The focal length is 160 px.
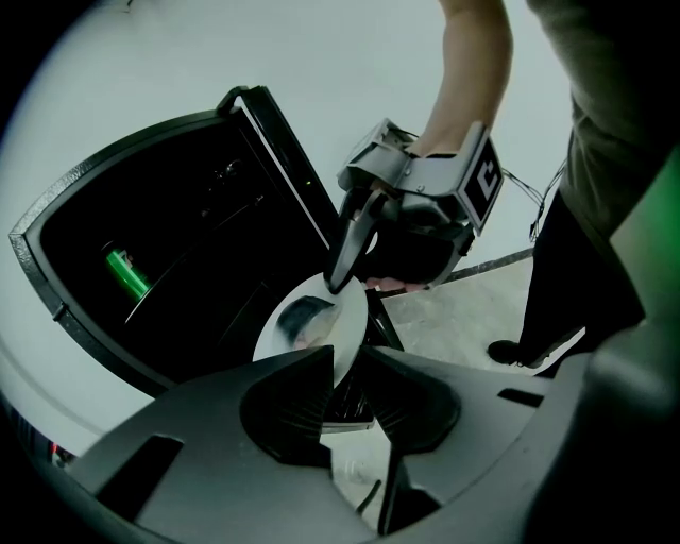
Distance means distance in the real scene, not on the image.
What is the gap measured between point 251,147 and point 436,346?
97.4cm

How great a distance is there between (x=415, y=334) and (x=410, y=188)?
86.3 cm

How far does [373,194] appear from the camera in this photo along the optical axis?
0.400 feet

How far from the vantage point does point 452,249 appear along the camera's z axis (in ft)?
0.361

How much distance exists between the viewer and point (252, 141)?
0.202m

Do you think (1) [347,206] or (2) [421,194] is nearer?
(2) [421,194]

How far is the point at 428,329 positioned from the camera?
2.510 ft

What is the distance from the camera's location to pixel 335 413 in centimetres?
42.1

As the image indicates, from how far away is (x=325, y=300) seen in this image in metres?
0.164

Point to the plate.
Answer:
(349, 320)

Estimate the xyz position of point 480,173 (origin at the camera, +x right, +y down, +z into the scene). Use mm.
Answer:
(79, -56, 67)

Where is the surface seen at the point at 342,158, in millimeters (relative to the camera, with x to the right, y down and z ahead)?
(-4, -412, 519)

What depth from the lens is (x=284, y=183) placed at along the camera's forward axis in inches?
9.98

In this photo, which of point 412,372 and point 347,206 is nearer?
point 412,372

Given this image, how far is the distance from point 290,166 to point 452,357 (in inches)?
36.47

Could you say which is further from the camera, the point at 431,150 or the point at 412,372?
the point at 431,150

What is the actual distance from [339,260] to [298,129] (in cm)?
59.8

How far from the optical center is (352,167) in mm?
130
